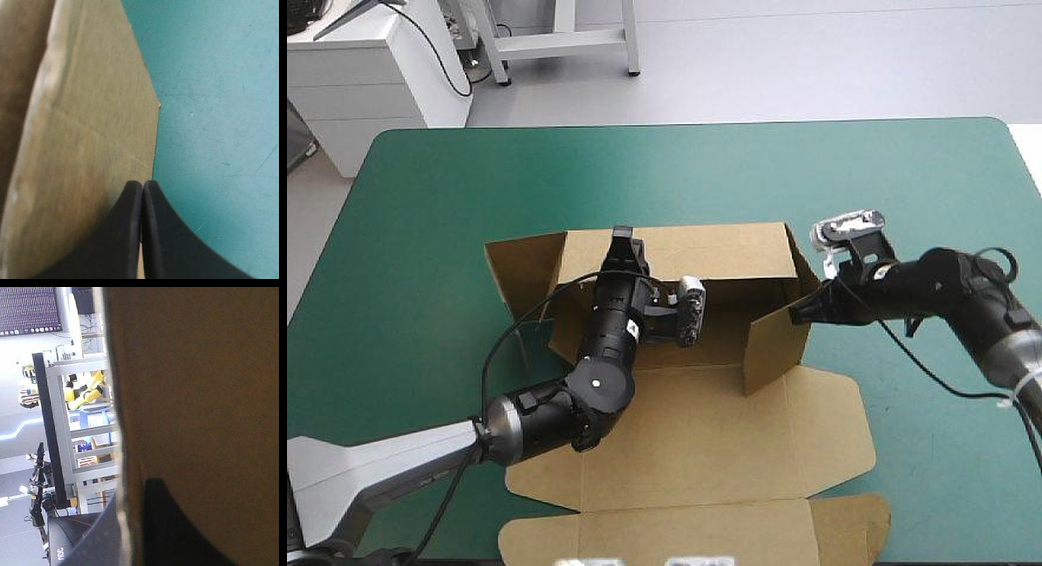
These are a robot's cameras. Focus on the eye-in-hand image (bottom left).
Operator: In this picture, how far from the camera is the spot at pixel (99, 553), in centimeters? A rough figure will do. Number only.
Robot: 7
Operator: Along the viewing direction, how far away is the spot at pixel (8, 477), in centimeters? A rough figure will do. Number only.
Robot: 492
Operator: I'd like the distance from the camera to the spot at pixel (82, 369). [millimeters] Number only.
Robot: 1894
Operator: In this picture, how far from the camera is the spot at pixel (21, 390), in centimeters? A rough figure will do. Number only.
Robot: 263
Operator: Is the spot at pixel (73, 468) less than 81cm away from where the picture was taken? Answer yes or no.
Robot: no
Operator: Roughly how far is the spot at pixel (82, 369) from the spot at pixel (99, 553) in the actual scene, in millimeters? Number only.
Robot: 1875
